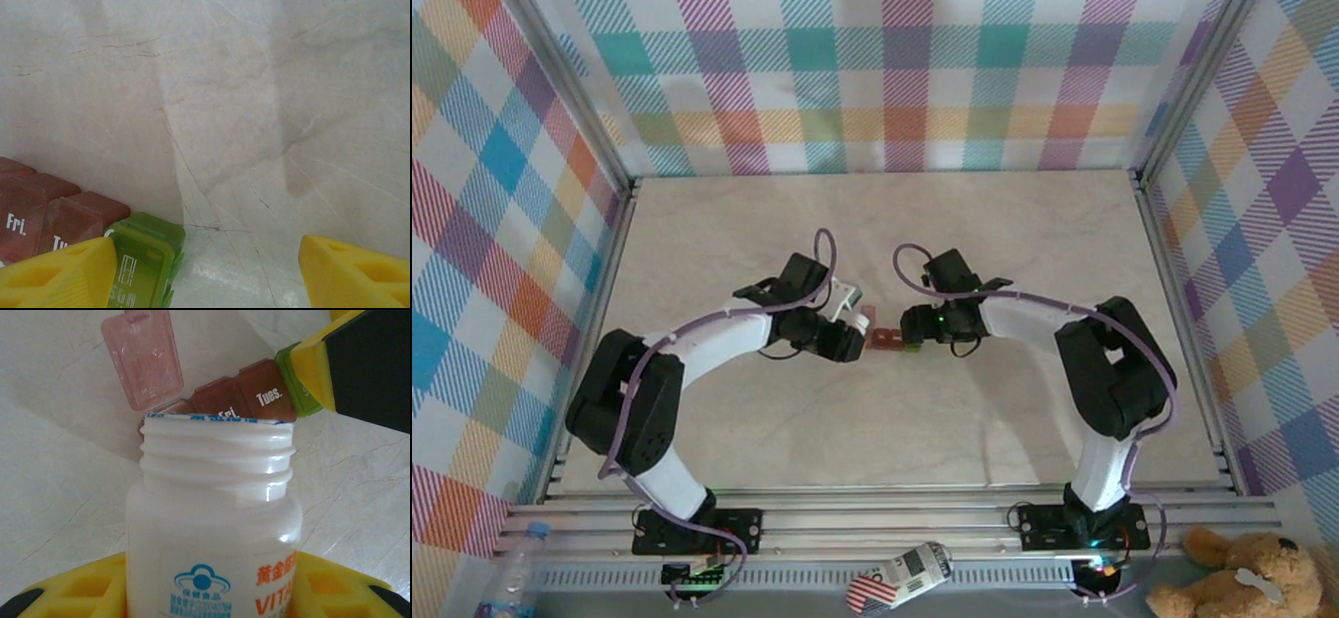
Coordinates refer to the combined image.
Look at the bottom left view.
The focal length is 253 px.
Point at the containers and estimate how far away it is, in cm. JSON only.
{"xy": [253, 396], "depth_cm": 13.5}
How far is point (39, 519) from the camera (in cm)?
12.0
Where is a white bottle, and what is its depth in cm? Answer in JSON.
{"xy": [211, 516], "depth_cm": 5.2}
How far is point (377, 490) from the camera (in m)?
0.20
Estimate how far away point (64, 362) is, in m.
0.12
